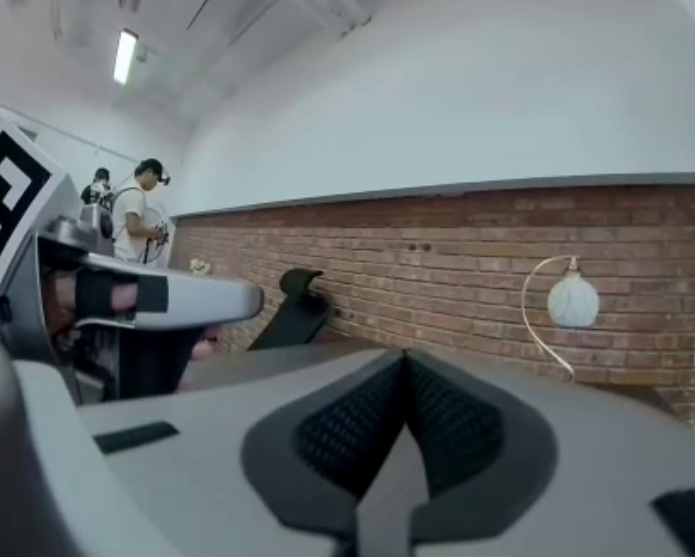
[INFO] the spot at pixel (595,373) depth (from camera): 58 centimeters
[INFO] depth of the spot at pixel (384,304): 113 centimeters
[INFO] sensor-to-spot at pixel (571,305) distance: 48 centimeters
[INFO] closer to camera (the spot at pixel (472,350) vs the spot at pixel (317,103)): the spot at pixel (472,350)
